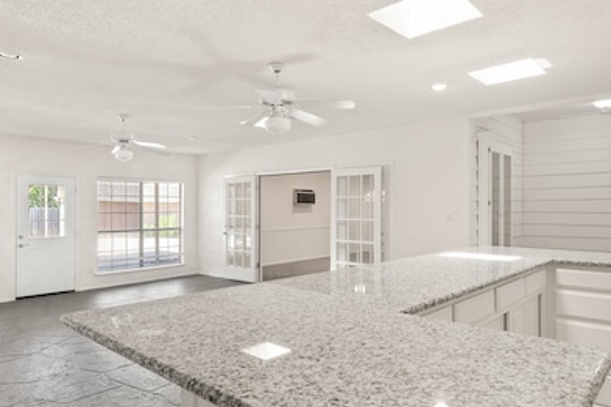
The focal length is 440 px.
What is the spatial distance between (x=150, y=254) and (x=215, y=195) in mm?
1682

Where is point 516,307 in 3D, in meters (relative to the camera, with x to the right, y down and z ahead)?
(1.28, 0.64, 2.66)

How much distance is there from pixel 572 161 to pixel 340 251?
139 inches

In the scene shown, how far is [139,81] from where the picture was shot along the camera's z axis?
3.84 meters

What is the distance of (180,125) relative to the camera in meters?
5.86

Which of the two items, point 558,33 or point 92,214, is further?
point 92,214

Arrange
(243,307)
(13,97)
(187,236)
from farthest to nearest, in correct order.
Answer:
(187,236) → (13,97) → (243,307)

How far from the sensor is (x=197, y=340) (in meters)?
1.23

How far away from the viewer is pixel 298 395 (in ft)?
2.80

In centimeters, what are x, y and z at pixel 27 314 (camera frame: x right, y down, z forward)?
(-365, 146, 564)

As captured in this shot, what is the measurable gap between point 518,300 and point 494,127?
12.4ft

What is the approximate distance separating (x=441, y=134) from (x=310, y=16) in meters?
3.49

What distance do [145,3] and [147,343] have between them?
196cm

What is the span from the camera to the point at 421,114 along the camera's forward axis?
5372 mm

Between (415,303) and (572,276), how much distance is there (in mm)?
1949

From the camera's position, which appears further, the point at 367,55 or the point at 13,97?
the point at 13,97

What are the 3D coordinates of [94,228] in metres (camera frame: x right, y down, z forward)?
(-3.60, 0.44, 7.38)

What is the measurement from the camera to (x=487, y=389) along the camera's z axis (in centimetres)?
86

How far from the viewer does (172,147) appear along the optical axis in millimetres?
7889

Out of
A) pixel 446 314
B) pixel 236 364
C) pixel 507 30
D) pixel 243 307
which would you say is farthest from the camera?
pixel 507 30

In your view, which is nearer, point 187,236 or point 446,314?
point 446,314

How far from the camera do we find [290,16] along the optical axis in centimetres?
257

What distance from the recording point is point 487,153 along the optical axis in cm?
564
